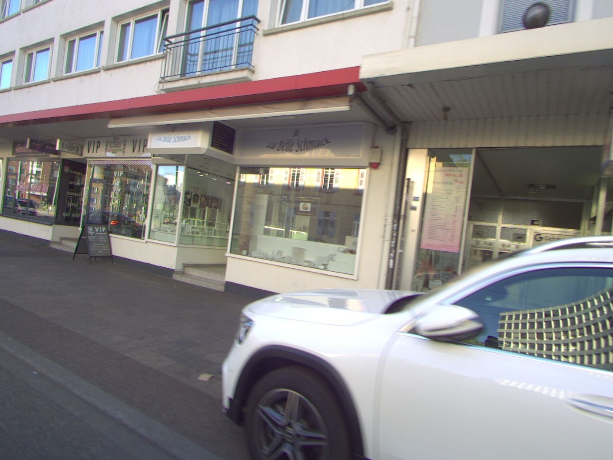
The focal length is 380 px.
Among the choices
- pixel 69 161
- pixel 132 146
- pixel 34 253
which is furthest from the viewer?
pixel 69 161

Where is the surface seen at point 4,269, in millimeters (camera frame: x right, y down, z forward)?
(-6332, 806, 7958)

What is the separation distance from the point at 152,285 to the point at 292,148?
407cm

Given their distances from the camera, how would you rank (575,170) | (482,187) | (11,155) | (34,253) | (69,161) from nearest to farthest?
1. (575,170)
2. (482,187)
3. (34,253)
4. (69,161)
5. (11,155)

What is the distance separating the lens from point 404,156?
241 inches

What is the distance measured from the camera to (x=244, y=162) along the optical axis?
25.7ft

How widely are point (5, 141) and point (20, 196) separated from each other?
197cm

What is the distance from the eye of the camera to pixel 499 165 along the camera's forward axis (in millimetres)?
6522

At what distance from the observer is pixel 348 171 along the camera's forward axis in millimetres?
6954

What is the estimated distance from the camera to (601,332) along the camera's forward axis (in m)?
2.69

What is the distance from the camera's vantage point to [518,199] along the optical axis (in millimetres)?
9186

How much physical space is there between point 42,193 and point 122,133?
5230mm

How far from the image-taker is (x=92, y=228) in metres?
10.1

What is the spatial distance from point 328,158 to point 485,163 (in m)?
2.66

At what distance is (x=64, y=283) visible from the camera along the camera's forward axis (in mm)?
7248

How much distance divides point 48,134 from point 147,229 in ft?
16.0

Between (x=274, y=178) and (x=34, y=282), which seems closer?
(x=34, y=282)

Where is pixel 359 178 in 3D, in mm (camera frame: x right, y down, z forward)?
(1008, -932, 7158)

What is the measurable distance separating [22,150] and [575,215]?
55.5ft

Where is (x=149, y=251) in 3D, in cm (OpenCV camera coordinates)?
(-393, 52, 953)

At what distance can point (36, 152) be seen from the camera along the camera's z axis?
38.6 ft

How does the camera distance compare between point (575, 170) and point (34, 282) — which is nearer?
point (575, 170)
